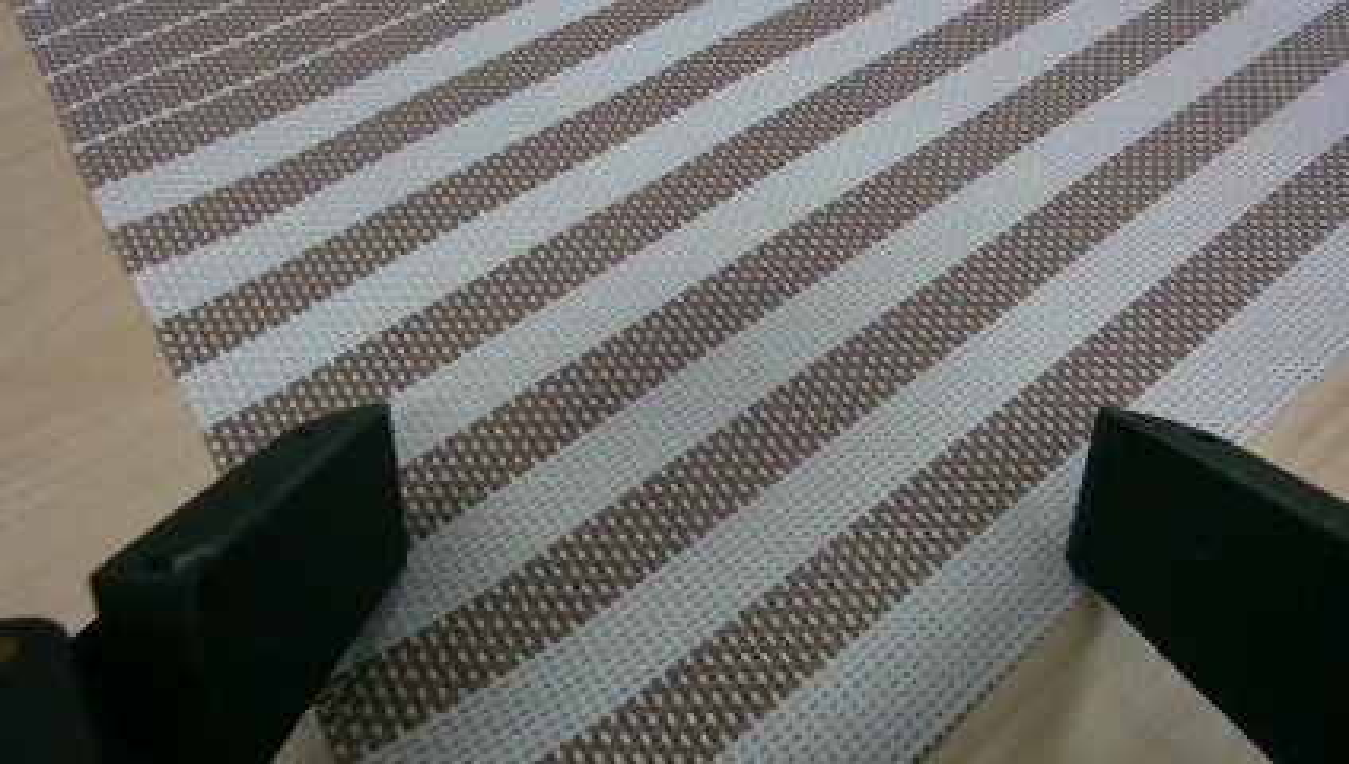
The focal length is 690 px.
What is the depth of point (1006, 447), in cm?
10.5
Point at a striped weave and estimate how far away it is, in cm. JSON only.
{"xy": [746, 262], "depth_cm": 12.0}
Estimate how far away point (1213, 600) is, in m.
0.067
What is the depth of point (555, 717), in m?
0.089
